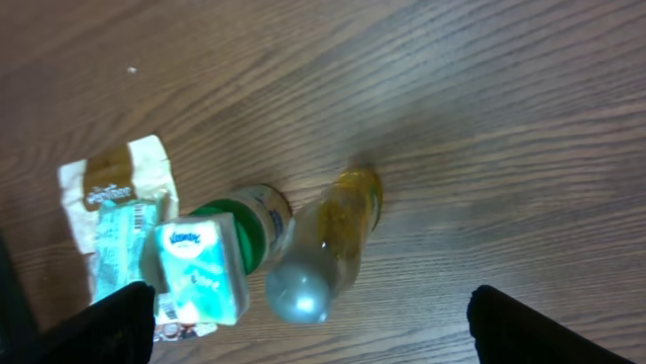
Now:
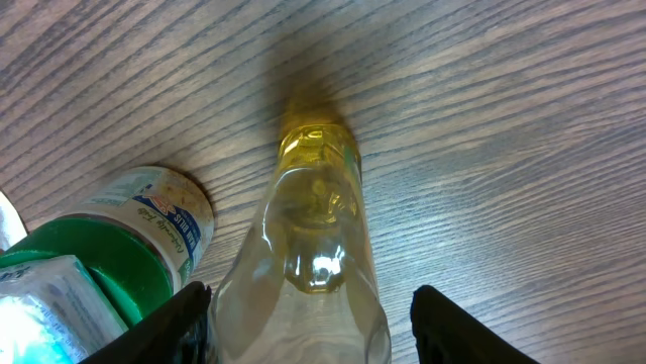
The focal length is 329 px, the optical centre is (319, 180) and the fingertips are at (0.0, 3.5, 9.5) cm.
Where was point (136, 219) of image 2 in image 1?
[255, 208]
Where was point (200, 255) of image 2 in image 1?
[280, 240]
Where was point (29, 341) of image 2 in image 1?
[210, 243]
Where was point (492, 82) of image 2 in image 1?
[478, 165]
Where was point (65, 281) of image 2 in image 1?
[227, 223]
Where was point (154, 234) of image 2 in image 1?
[263, 218]
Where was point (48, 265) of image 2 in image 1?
[221, 215]
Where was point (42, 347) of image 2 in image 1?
[214, 246]
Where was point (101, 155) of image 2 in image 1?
[234, 175]
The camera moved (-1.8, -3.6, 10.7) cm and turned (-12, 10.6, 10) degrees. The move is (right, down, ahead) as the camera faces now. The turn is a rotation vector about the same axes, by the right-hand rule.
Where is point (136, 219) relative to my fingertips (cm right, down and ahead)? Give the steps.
Match in image 1: (255, 208)
Lens distortion: small
Without the rotation = (255, 208) rotated by (12, -10.6, -10) degrees = (189, 155)
Parallax in y = 155 − 219 = -64 px
Pixels from centre = 155 − 180 = -25 px
Depth = (focal length × move down − pixels from centre × move ahead) ÷ parallax = (329 × (-3.6) − (-25) × 10.7) ÷ (-64) = (-1184.4 − (-267.5)) ÷ (-64) = -916.9 ÷ (-64) = 14.3 cm
Right of the camera = (x − centre x) × depth ÷ focal length = (136 − 319) × 14.3 ÷ 329 = -8.0 cm
Down from the camera = (y − centre y) × depth ÷ focal length = (219 − 180) × 14.3 ÷ 329 = 1.7 cm
From the fingertips = (right, down, depth) − fingertips = (-8.0, 1.7, 14.3) − (0.0, 3.5, 9.5) = (-8.0, -1.8, 4.8) cm
Would closing now pinch that exact spot? no
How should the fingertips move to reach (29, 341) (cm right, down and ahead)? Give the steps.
Match in image 1: (210, 243)
Lens distortion: small
Without the rotation = (210, 243) rotated by (12, -10.6, -10) degrees = (149, 200)
Parallax in y = 200 − 341 = -141 px
Pixels from centre = 200 − 180 = 20 px
Depth = (focal length × move down − pixels from centre × move ahead) ÷ parallax = (329 × (-3.6) − 20 × 10.7) ÷ (-141) = (-1184.4 − 214) ÷ (-141) = -1398.4 ÷ (-141) = 9.9 cm
Right of the camera = (x − centre x) × depth ÷ focal length = (29 − 319) × 9.9 ÷ 329 = -8.7 cm
Down from the camera = (y − centre y) × depth ÷ focal length = (341 − 180) × 9.9 ÷ 329 = 4.8 cm
From the fingertips = (right, down, depth) − fingertips = (-8.7, 4.8, 9.9) − (0.0, 3.5, 9.5) = (-8.7, 1.3, 0.4) cm
Would closing now pinch that exact spot? no
